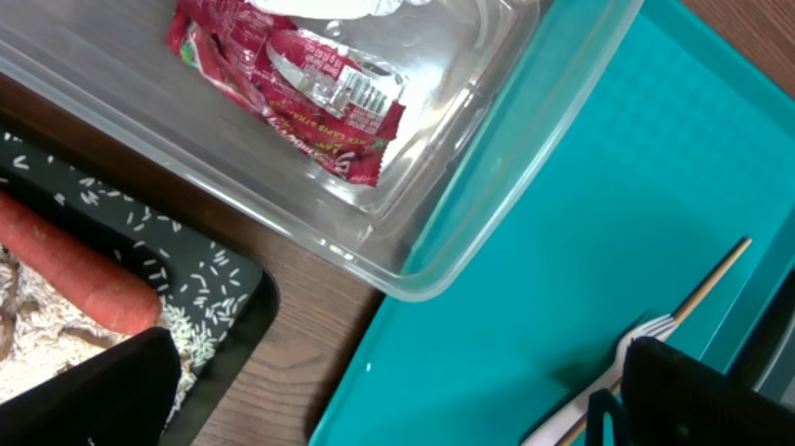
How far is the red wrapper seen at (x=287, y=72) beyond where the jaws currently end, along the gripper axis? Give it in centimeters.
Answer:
Approx. 18.3cm.
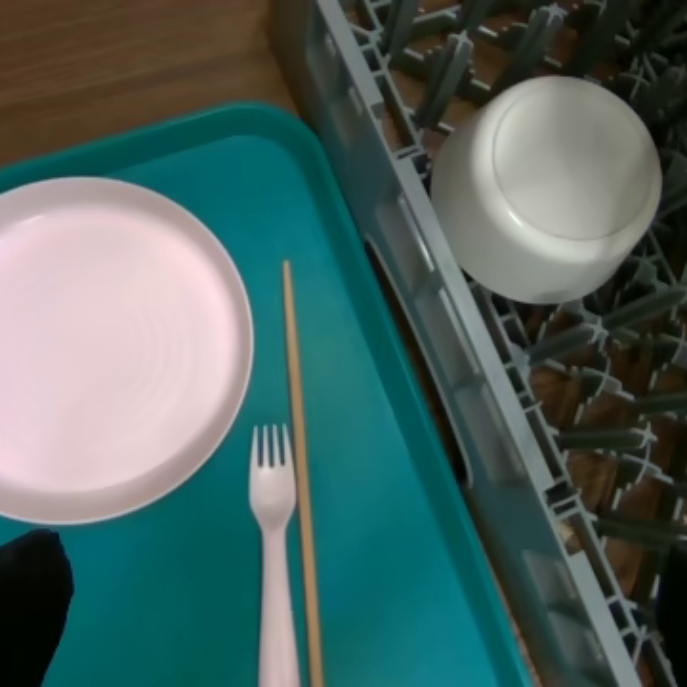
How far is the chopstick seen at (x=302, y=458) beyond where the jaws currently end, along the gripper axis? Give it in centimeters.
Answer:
Approx. 21.2cm.
